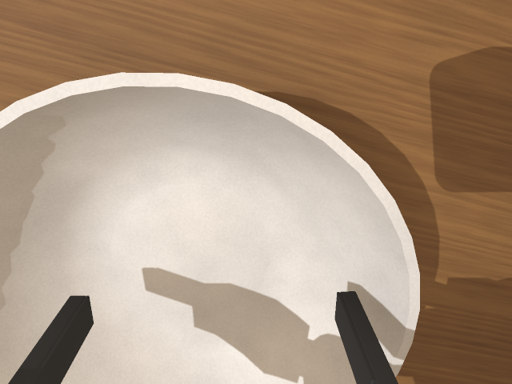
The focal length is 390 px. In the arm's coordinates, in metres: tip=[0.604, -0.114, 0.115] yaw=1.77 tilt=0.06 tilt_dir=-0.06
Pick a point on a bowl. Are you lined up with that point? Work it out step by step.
Bowl: pixel (194, 234)
Going straight down, the gripper lands at: (220, 261)
Gap right in the image ≈ -0.010 m
Gap up in the image ≈ 0.011 m
Image right, in the arm's axes = (cos(yaw), sin(yaw)) = (cos(1.77), sin(1.77)) = (-0.198, 0.980)
Image up, in the arm's axes = (-sin(yaw), cos(yaw)) = (-0.980, -0.198)
Move = gap right · image right + gap up · image up = -0.010 · (-0.198, 0.980) + 0.011 · (-0.980, -0.198) = (-0.009, -0.012) m
Target = tip + move = (0.604, -0.114) + (-0.009, -0.012) = (0.595, -0.126) m
Distance to move = √((-0.009)² + (-0.012)²) = 0.015 m
Lined up (within 0.02 m)? 0.015 < 0.02, so yes
